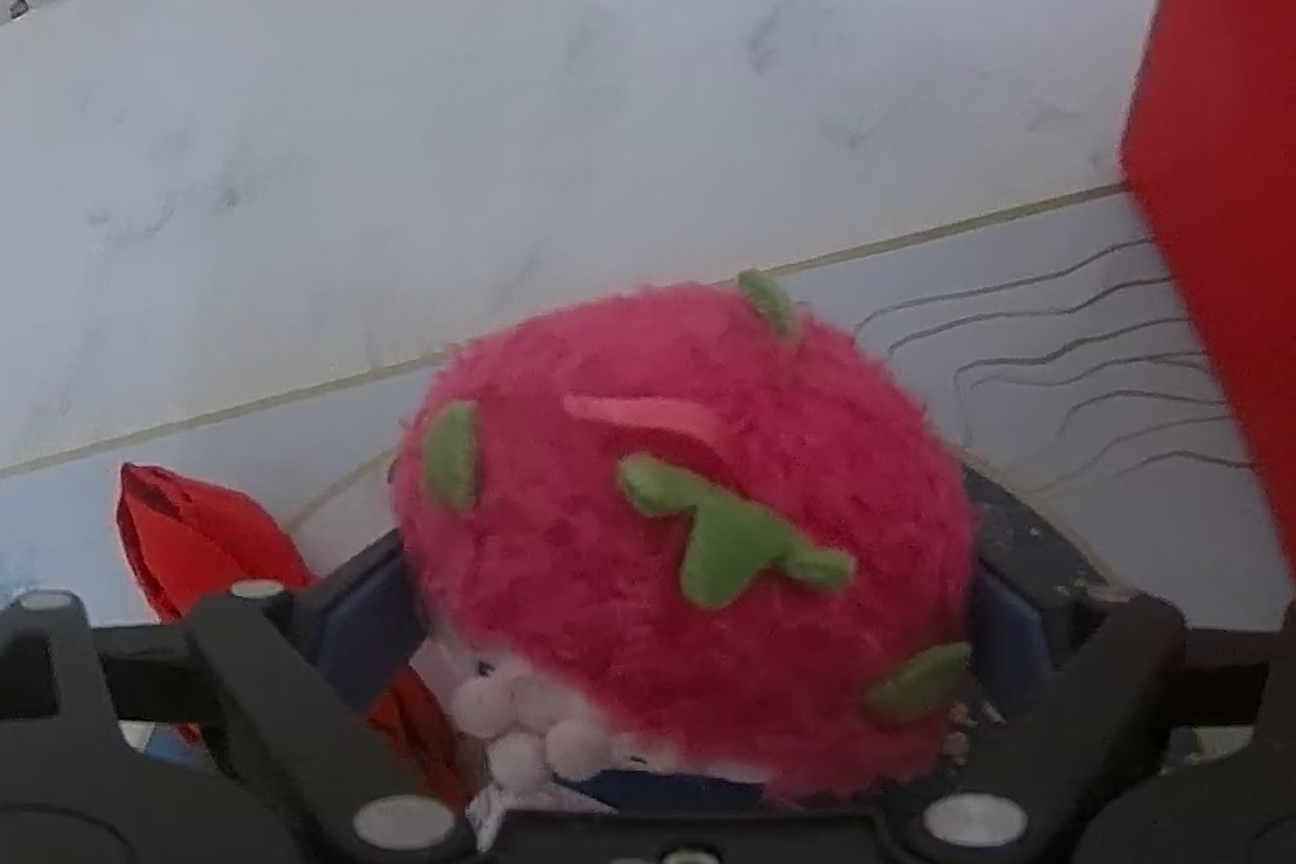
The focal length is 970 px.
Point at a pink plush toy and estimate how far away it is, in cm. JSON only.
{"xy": [696, 537], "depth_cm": 11.1}
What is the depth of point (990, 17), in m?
0.312
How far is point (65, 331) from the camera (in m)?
0.274
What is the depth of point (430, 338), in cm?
25.5
